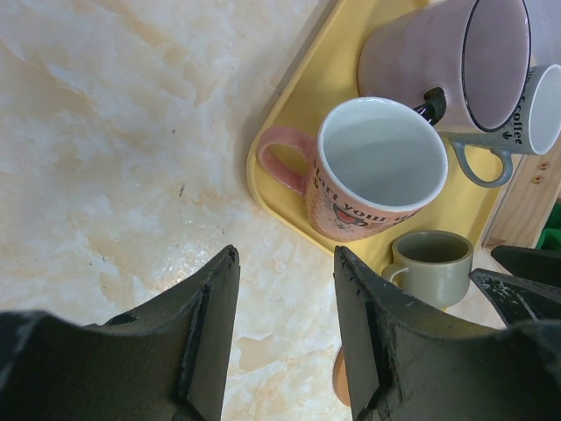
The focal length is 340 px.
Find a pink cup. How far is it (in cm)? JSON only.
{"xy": [377, 158], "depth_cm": 22.1}
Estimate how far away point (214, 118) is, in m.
0.206
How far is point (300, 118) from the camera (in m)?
0.239
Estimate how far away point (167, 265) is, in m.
0.205
